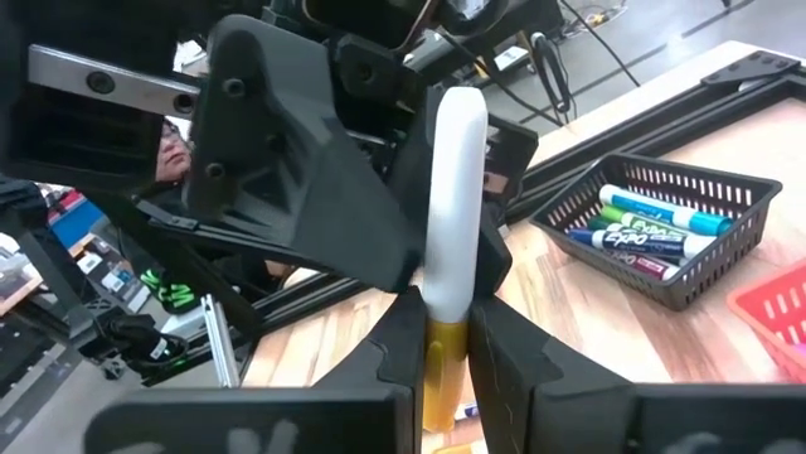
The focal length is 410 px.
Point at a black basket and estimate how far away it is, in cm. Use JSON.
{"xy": [734, 196], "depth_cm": 30.4}
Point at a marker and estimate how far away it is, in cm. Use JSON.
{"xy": [707, 225], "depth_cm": 30.5}
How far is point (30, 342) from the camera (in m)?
2.976
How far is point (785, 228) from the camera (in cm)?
30.5
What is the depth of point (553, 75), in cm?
122.8
